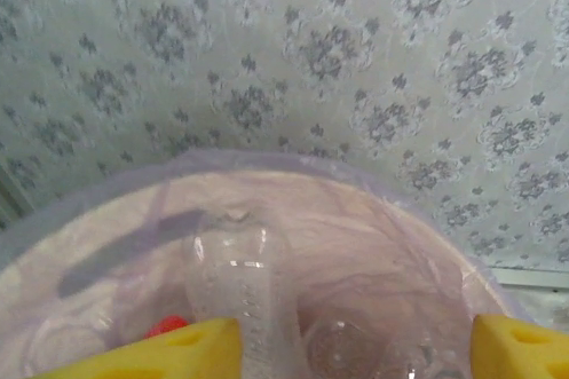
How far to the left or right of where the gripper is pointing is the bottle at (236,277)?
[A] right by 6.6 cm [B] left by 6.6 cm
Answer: [B] left by 6.6 cm
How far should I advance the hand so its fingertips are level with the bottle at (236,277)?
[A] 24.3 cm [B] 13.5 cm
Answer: [B] 13.5 cm
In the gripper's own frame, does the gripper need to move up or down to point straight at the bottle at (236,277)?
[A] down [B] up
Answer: [A] down
